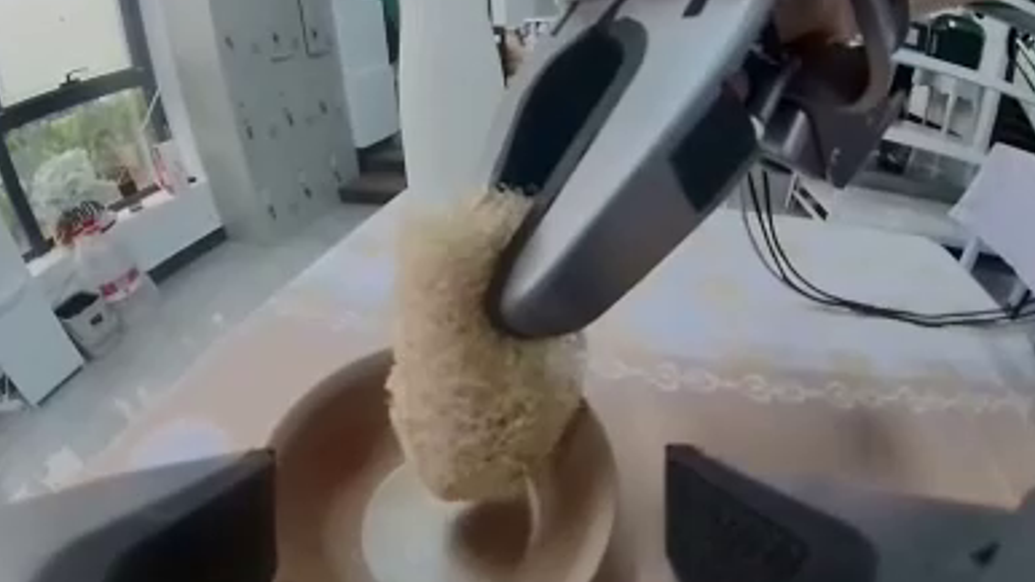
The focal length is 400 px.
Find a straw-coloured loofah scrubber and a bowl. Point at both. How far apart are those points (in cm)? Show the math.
Straw-coloured loofah scrubber: pixel (481, 403), depth ≈ 11.3 cm
Bowl: pixel (398, 580), depth ≈ 11.7 cm
Gap across the image ≈ 7.7 cm
Depth gap = 11.7 - 11.3 = 0.4 cm
Distance = √(gap across the image² + depth gap²) = √(7.7² + 0.4²) = 7.7 cm
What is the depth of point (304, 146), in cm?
219.1
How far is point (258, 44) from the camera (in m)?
1.776
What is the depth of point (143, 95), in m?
1.845
